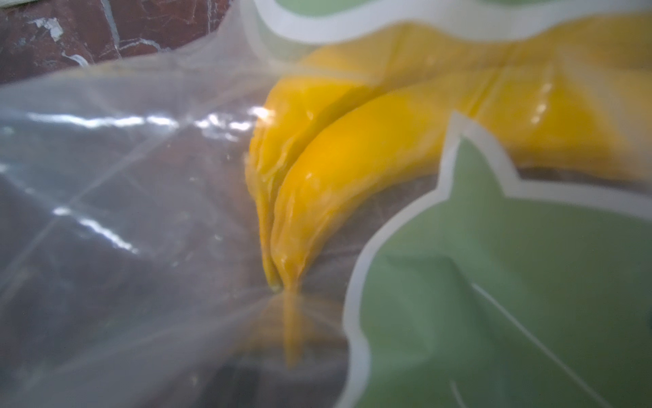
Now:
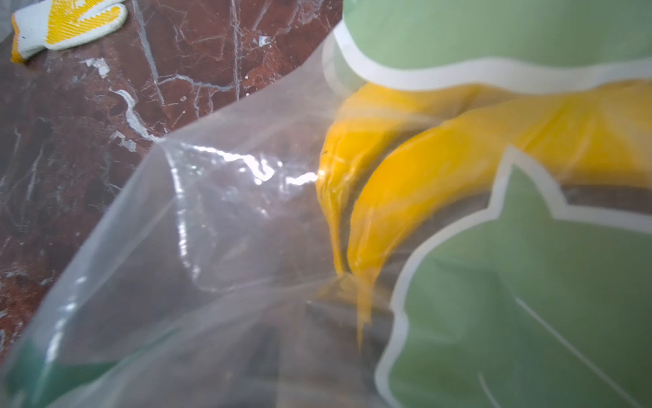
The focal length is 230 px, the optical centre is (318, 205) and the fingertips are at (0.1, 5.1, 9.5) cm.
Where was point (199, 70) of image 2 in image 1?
[166, 35]
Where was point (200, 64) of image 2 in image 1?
[168, 28]
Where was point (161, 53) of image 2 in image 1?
[123, 14]
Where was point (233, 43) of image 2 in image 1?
[206, 5]
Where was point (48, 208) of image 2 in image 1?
out of view
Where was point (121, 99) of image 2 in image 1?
[76, 65]
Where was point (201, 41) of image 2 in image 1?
[170, 2]
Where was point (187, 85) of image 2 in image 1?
[153, 51]
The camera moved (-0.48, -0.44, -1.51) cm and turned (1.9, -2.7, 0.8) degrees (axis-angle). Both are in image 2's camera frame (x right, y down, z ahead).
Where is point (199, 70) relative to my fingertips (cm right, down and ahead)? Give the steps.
Same point in image 1: (166, 35)
Lens distortion: small
Corrected for the turn = (166, 35) rotated by (-1.9, 2.7, -0.8) degrees = (182, 53)
Shift in x = 182 - 199 = -17 px
Pixels from centre = 182 - 318 = -136 px
Depth = (focal length * move right - pixels from centre * move ahead) / shift = (230 * (-0.48) - (-136) * (-1.51)) / (-17) = (-110.4 - 205.36) / (-17) = -315.76 / (-17) = 18.6 cm
Right of the camera: about -9.7 cm
Down from the camera: about -10.3 cm
Offset = (right, down, depth) - fingertips = (-9.7, -10.3, 18.6) - (0.1, 5.1, 9.5) = (-9.8, -15.4, 9.1) cm
Between the fingers? no
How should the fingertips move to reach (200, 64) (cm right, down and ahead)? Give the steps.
Same point in image 1: (168, 28)
Lens distortion: small
Corrected for the turn = (168, 28) rotated by (-1.9, 2.7, -0.8) degrees = (184, 47)
Shift in y = 47 - 64 = -17 px
Pixels from centre = 47 - 205 = -158 px
Depth = (focal length * move down - pixels from centre * move ahead) / shift = (230 * (-0.44) - (-158) * (-1.51)) / (-17) = (-101.2 - 238.58) / (-17) = -339.78 / (-17) = 20.0 cm
Right of the camera: about -10.3 cm
Down from the camera: about -11.5 cm
Offset = (right, down, depth) - fingertips = (-10.3, -11.5, 20.0) - (0.1, 5.1, 9.5) = (-10.4, -16.6, 10.5) cm
Between the fingers? no
